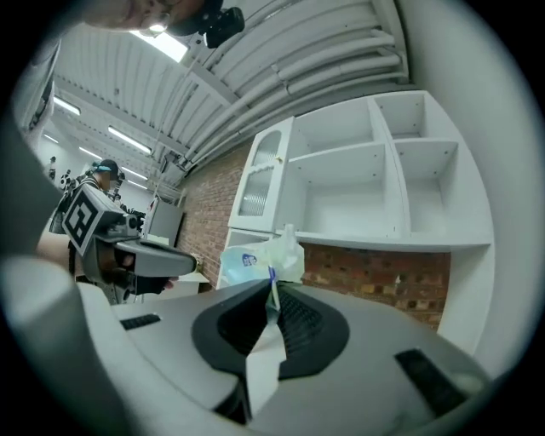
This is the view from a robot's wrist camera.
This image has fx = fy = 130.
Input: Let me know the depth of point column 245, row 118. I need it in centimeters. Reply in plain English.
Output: Close to 123.7 cm.
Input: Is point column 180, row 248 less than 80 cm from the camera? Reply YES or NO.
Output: NO
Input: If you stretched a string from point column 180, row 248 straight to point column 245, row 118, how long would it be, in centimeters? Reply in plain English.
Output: About 218.2 cm, straight-line.
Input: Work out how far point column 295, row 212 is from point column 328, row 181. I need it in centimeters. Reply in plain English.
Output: About 23.6 cm.
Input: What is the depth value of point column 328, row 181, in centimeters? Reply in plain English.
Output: Around 61.7 cm.
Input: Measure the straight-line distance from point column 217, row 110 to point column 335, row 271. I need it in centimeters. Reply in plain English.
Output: Straight line: 235.7 cm.
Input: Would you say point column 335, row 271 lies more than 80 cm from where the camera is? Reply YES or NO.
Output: NO
